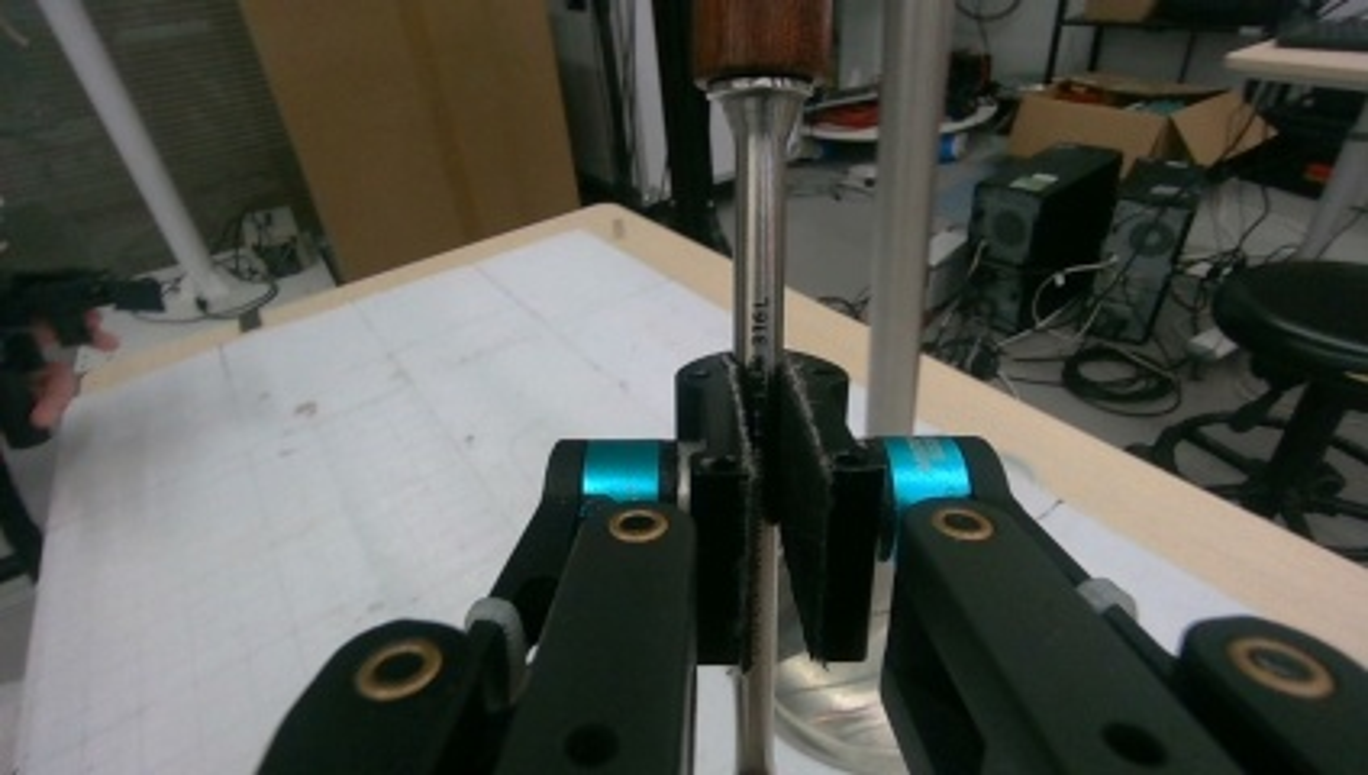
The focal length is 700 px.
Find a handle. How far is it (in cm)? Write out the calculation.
Location: (756, 40)
Edges: (695, 41), (830, 41)
Size in pixels = 830 - 695 = 135 px
Actual size ~ 1.8 cm
Depth = focal length * actual size / size in pixels = 700 * 1.8 / 135 = 9.3 cm
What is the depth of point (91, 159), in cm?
221.2
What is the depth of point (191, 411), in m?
0.569
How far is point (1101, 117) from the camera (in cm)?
217.1
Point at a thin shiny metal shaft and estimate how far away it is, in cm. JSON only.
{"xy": [763, 101], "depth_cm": 9.1}
